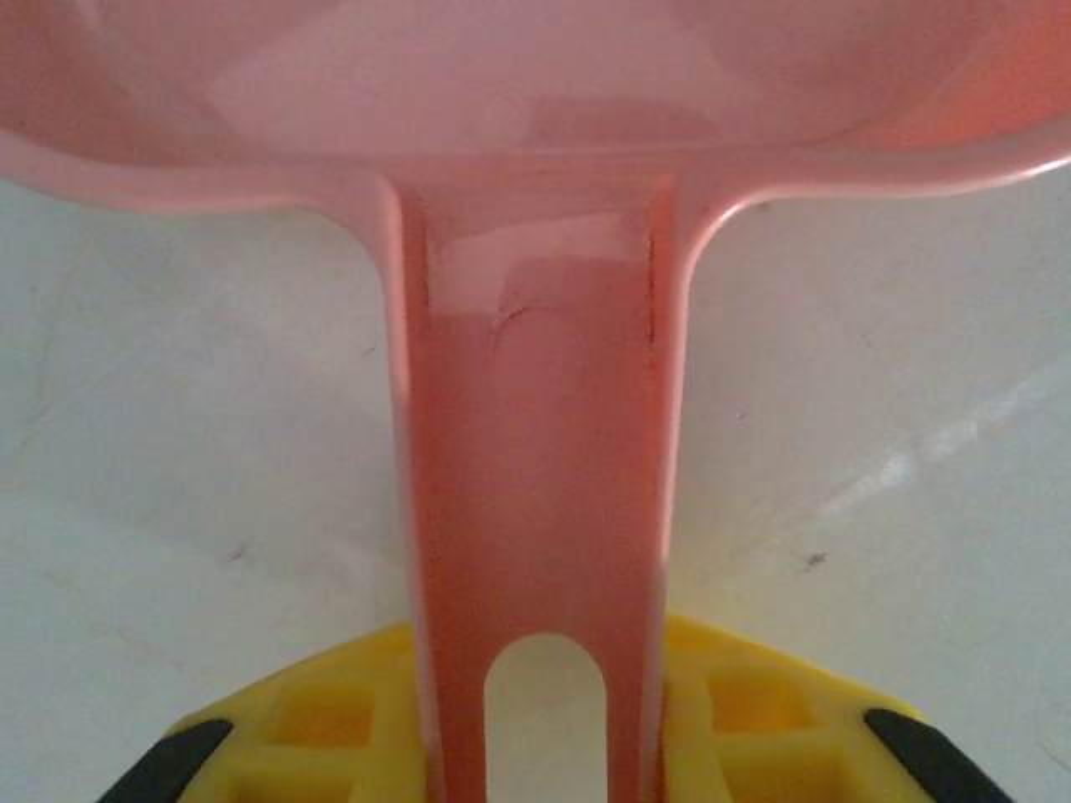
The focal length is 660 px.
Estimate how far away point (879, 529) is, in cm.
9.3
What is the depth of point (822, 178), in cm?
5.6
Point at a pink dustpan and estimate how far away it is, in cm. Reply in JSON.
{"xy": [532, 163], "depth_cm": 8.7}
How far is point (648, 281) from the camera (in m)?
0.064
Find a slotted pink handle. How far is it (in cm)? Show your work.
Position in the image: (538, 293)
Endpoints: (410, 491), (670, 491)
Apparent size = 670 − 410 = 260 px
True size ≈ 2.6 cm
Distance from the camera = focal length × true size ÷ apparent size = 660 × 2.6 ÷ 260 = 6.6 cm
